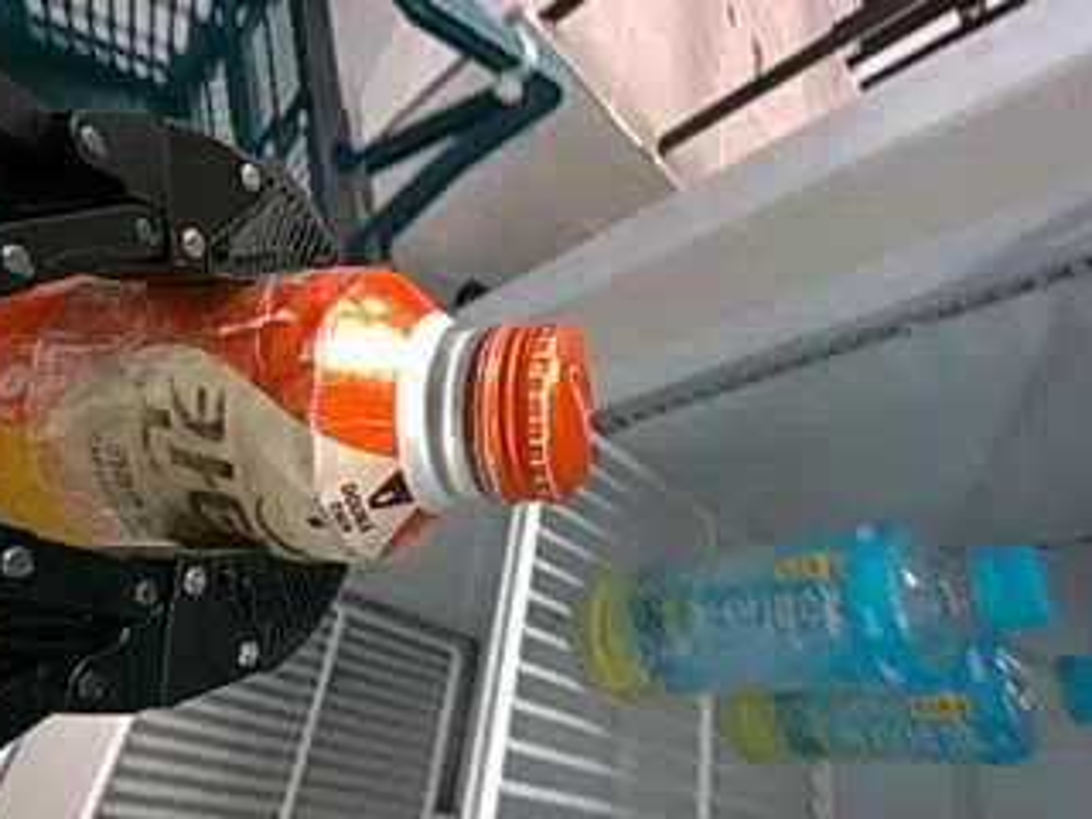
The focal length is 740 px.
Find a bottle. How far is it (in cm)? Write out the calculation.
Position in the image: (274, 414)
Edges: (278, 278), (278, 554)
Size in pixels = 554 - 278 = 276 px
True size ≈ 5.2 cm
Distance from the camera = focal length * true size / size in pixels = 740 * 5.2 / 276 = 13.9 cm
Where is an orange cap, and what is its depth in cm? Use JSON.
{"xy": [530, 400], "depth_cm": 12.7}
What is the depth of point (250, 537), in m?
0.142
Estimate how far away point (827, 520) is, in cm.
52.0
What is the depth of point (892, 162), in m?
0.277
